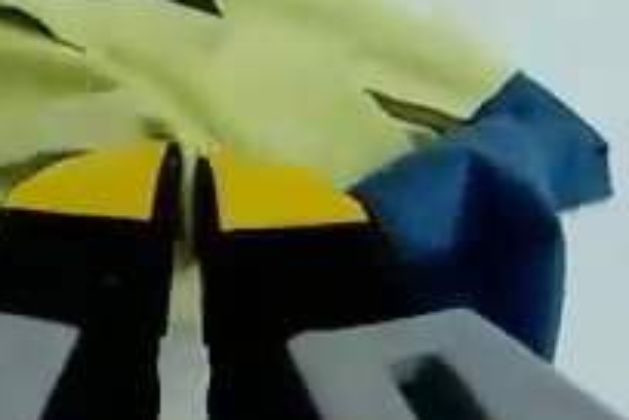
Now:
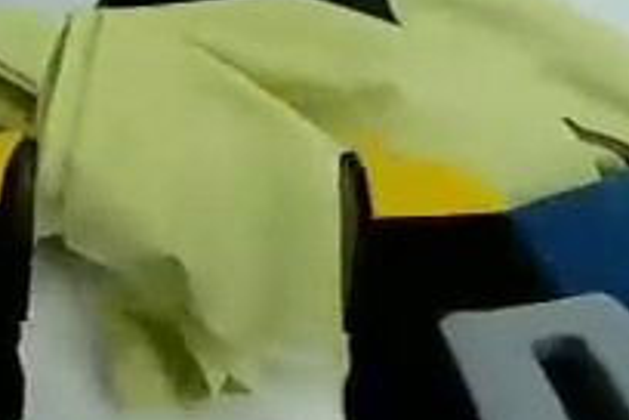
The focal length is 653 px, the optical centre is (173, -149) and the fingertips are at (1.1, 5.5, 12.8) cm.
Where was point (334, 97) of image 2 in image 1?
[168, 80]
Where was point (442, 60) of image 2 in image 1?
[264, 47]
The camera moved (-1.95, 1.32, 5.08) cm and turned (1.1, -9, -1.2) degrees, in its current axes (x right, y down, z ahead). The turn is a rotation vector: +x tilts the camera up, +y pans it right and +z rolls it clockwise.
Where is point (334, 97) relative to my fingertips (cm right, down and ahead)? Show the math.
Same point in image 1: (168, 80)
Lens distortion: too large to triangulate
Depth by eye ≈ 18.1 cm
Right of the camera ≈ 4.8 cm
Down from the camera ≈ 7.3 cm
From the fingertips = (right, down, depth) - fingertips = (4.8, 7.3, 18.1) - (1.1, 5.5, 12.8) = (3.7, 1.8, 5.3) cm
Would closing now pinch that exact spot? no
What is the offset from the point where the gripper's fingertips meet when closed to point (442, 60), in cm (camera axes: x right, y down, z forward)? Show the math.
Same point in image 1: (264, 47)
Lens distortion: too large to triangulate
Depth by eye ≈ 20.2 cm
Right of the camera ≈ 9.2 cm
Down from the camera ≈ 7.1 cm
From the fingertips = (right, down, depth) - fingertips = (9.2, 7.1, 20.2) - (1.1, 5.5, 12.8) = (8.1, 1.6, 7.4) cm
Would closing now pinch that exact spot? no
